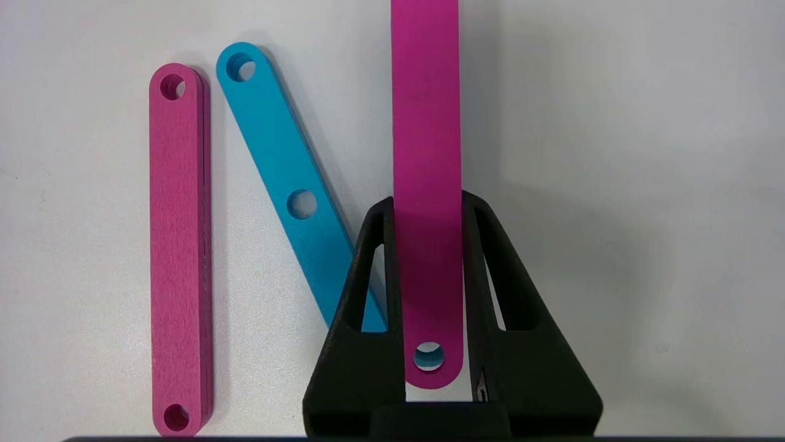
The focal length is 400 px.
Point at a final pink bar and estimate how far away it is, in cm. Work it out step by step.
Pixel: (426, 154)
Edges: (393, 200), (461, 199)
Span in the image = √((461 - 393)² + (200 - 199)²) = 68 px
True span ≈ 2.0 cm
Depth = focal length × true span / span in the image = 400 × 2.0 / 68 = 11.8 cm
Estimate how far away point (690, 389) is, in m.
0.124
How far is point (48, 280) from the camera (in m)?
0.147
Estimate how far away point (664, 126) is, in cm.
12.8
